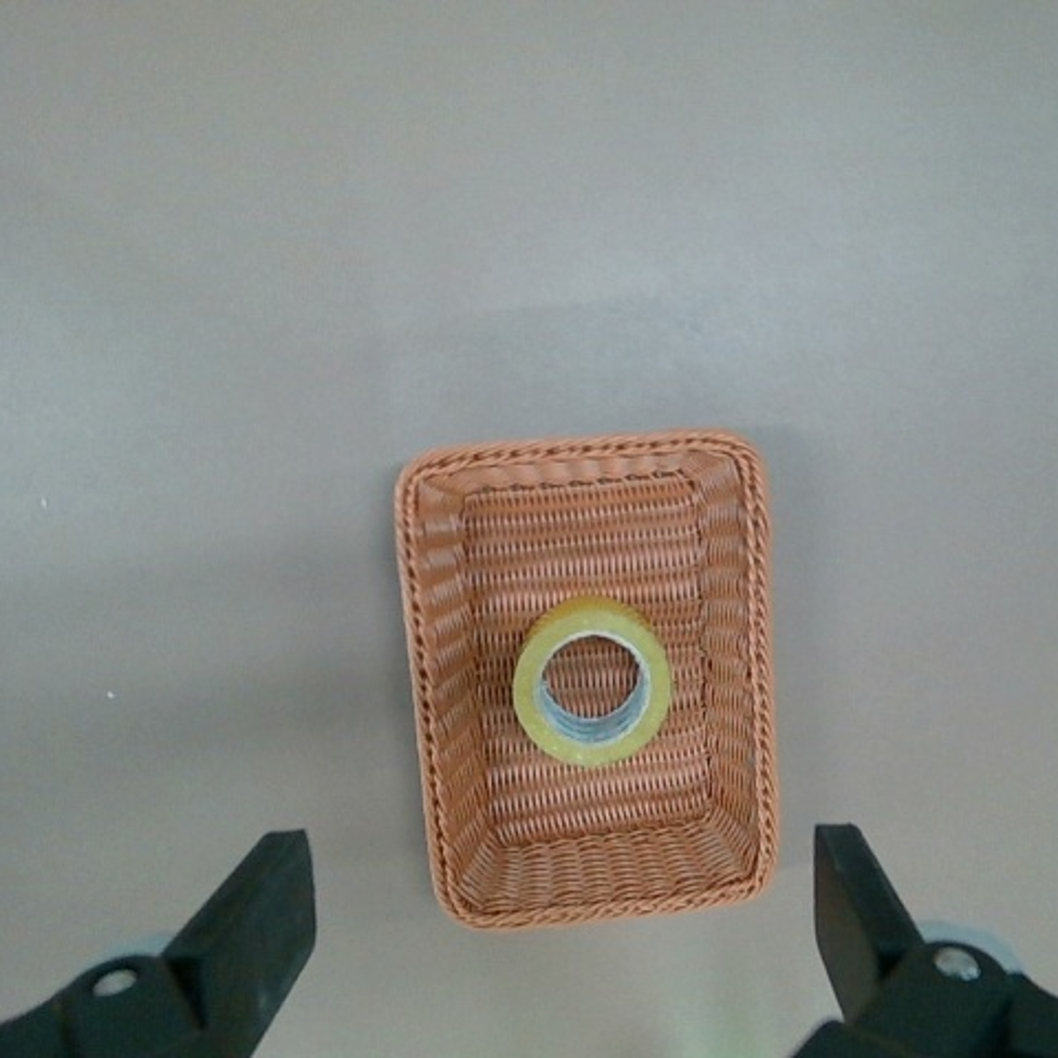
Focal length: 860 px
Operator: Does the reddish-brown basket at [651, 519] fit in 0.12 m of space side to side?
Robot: no
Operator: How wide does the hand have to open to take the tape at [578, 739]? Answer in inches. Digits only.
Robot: 4.2
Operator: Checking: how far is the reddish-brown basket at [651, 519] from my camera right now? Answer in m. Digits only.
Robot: 0.621
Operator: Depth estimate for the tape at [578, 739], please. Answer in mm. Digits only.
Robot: 594
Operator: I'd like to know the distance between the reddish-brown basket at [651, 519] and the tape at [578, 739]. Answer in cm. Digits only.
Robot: 16.4
